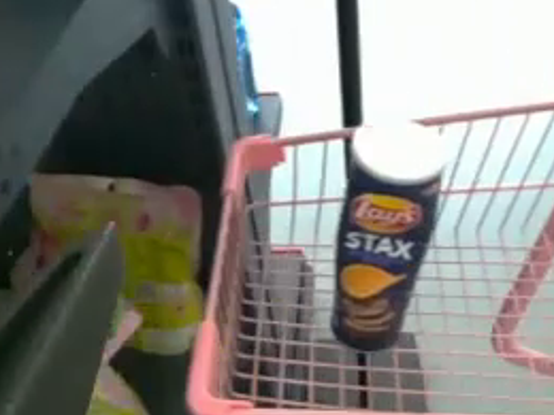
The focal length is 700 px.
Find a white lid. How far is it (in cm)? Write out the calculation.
Location: (397, 147)
Edge pixels: (352, 154), (446, 154)
Apparent size = 446 - 352 = 94 px
Physical size ≈ 6.7 cm
Distance = focal length × physical size / apparent size = 700 × 6.7 / 94 = 49.9 cm
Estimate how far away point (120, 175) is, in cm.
67.7
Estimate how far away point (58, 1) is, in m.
0.409
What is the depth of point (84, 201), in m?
0.648
